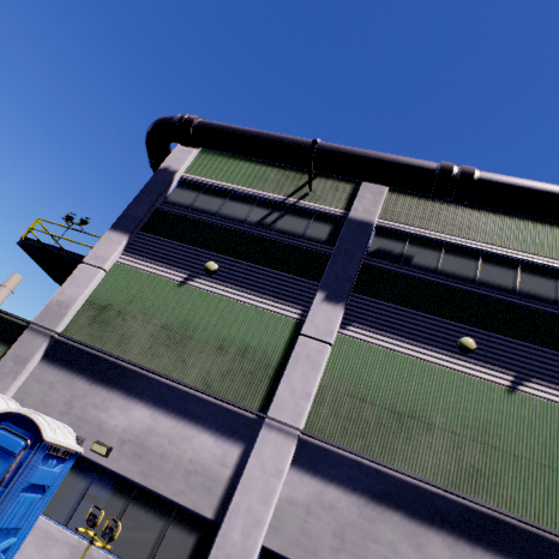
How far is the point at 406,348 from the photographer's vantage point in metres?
10.8

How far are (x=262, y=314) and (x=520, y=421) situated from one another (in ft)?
24.0

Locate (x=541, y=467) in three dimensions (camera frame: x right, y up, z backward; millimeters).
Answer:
(6120, -4378, -8902)

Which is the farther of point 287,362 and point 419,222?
point 419,222

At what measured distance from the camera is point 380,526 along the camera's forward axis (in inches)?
335

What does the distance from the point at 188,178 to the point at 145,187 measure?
67.6 inches

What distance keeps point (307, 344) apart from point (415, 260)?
15.5ft

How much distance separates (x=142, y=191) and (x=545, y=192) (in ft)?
45.0

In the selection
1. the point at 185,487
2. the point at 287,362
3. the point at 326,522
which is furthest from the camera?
the point at 287,362

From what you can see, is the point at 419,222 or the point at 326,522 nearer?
the point at 326,522

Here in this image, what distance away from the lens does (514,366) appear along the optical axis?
1026 centimetres

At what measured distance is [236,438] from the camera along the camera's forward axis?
978cm

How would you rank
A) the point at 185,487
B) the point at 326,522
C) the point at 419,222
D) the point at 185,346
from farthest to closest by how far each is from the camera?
1. the point at 419,222
2. the point at 185,346
3. the point at 185,487
4. the point at 326,522

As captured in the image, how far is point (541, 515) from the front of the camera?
330 inches

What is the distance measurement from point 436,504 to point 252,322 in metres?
6.53

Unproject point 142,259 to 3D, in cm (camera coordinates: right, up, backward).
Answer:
(-477, 70, -1333)

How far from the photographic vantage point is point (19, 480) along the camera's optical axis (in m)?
7.79

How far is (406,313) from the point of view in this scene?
11.4 m

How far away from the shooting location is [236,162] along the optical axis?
15.8 metres

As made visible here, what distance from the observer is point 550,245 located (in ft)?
40.5

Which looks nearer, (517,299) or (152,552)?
(152,552)

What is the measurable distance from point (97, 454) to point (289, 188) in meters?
10.6

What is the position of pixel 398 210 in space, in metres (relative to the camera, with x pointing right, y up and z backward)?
(4.24, 2.47, -13.68)
